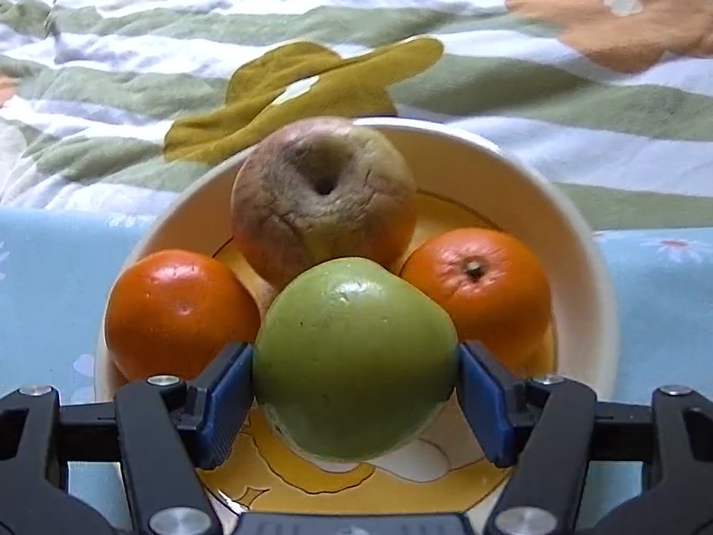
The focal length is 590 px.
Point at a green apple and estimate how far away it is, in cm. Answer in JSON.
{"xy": [353, 353], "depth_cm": 12.0}
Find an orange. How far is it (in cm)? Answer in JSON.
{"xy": [174, 306], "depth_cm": 19.8}
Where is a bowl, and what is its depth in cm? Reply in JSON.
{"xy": [467, 182], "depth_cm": 25.2}
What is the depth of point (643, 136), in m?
0.507
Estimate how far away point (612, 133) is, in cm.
51.6
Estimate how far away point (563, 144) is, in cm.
51.7
